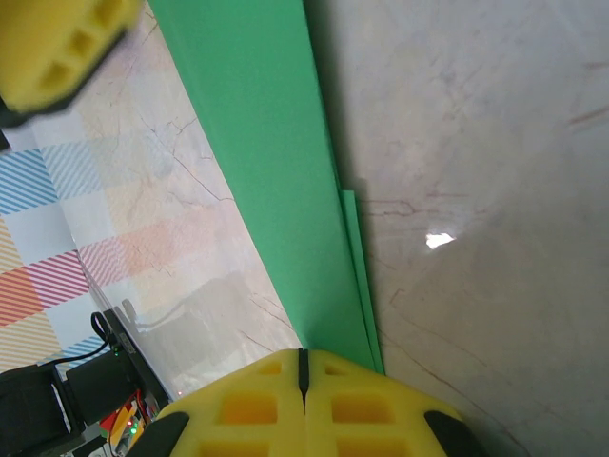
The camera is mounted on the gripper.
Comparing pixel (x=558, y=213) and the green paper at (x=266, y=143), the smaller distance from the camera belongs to pixel (x=558, y=213).
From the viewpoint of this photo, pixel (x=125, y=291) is 0.323 m away.
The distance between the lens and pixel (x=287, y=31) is 0.061 m.
